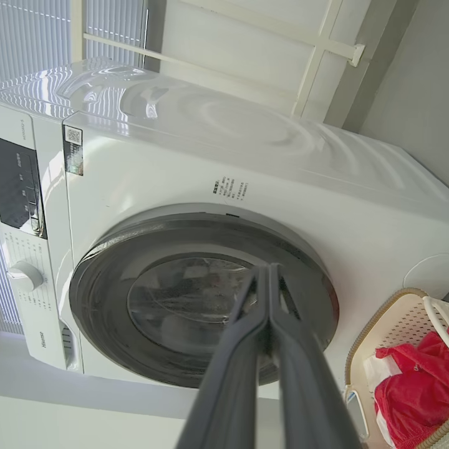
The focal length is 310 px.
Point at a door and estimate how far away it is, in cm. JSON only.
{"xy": [110, 280], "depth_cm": 47.7}
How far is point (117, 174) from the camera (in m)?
0.410
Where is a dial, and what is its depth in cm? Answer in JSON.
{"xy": [22, 274], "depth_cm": 51.1}
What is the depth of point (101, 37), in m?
1.051
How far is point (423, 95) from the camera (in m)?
0.771
